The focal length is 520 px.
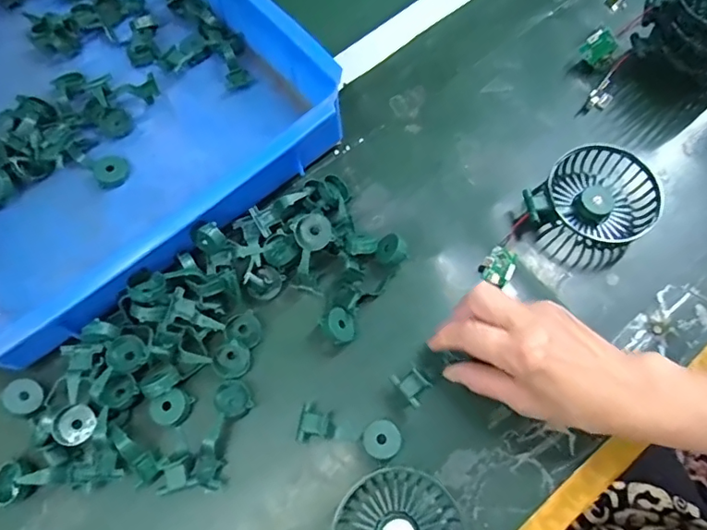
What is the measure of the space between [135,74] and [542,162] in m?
0.41

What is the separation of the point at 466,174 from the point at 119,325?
0.32 meters

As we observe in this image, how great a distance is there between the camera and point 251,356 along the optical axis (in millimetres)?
417

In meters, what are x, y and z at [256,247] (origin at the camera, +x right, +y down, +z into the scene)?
(-0.080, -0.014, 0.427)

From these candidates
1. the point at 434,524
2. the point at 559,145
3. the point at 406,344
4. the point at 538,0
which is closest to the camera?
the point at 434,524

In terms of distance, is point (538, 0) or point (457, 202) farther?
point (538, 0)

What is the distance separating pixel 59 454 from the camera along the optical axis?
1.269 feet

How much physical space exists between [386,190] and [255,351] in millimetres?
182

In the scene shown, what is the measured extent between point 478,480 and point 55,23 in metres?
0.58

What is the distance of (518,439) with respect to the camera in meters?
0.39

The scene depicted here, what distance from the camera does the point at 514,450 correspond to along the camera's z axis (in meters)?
0.39

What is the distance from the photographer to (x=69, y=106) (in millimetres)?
493

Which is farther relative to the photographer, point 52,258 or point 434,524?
point 52,258

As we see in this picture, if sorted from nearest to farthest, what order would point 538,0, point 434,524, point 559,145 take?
point 434,524
point 559,145
point 538,0

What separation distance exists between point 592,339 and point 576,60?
28.9 centimetres

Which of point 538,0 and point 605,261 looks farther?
point 538,0

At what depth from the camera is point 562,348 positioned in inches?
13.25

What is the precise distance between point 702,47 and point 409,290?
328 mm

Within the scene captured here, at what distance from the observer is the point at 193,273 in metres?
0.42

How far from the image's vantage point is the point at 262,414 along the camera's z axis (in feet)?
1.34

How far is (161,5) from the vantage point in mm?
549

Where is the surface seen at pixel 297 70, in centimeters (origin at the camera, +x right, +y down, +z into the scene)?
(-5.1, -17.7, 46.9)

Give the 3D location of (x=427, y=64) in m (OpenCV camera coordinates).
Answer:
(0.074, -0.201, 0.516)
